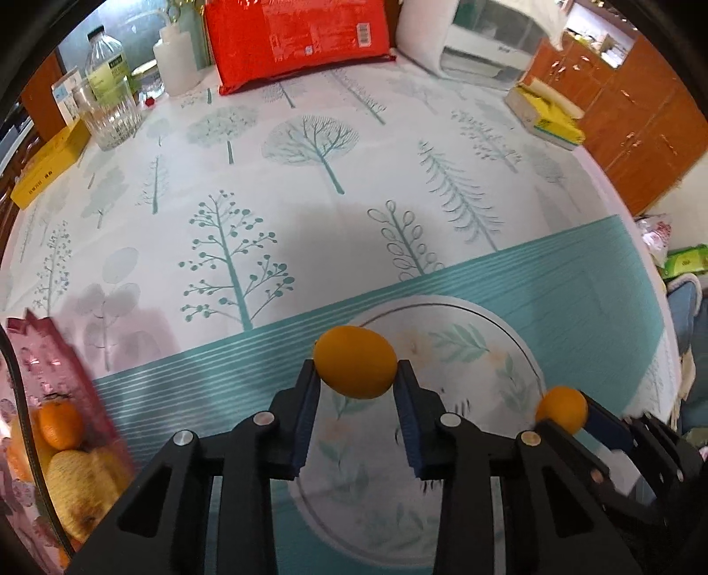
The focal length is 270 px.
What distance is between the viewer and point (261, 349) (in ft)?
0.538

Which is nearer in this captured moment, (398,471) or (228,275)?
(398,471)

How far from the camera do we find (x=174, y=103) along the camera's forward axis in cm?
25.6

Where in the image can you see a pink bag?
(48, 398)

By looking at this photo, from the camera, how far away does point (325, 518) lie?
0.130m

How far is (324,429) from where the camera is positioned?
0.152 meters

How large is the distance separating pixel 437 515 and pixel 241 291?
0.679 feet

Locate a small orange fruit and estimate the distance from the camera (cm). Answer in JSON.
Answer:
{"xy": [355, 362], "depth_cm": 10.6}

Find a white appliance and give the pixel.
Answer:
(482, 40)

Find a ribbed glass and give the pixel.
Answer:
(110, 117)

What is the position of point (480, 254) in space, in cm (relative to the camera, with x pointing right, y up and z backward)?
(10.8, 3.9, -20.9)

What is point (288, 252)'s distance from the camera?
189mm

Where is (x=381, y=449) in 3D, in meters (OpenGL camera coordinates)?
(0.018, -0.093, -0.151)

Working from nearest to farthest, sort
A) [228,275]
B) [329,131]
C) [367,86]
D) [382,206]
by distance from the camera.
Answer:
[228,275]
[382,206]
[329,131]
[367,86]

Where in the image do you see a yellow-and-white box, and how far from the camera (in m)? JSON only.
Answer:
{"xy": [546, 115], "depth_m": 0.275}

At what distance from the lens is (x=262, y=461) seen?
2.58 inches

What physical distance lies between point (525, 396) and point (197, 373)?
238 mm

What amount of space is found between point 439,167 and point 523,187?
0.114 meters

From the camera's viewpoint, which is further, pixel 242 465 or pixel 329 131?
pixel 329 131

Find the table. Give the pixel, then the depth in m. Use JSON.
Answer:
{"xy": [309, 247], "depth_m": 0.192}

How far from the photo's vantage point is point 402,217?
21.1 cm

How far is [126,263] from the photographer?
0.170m

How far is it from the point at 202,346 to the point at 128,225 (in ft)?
0.491
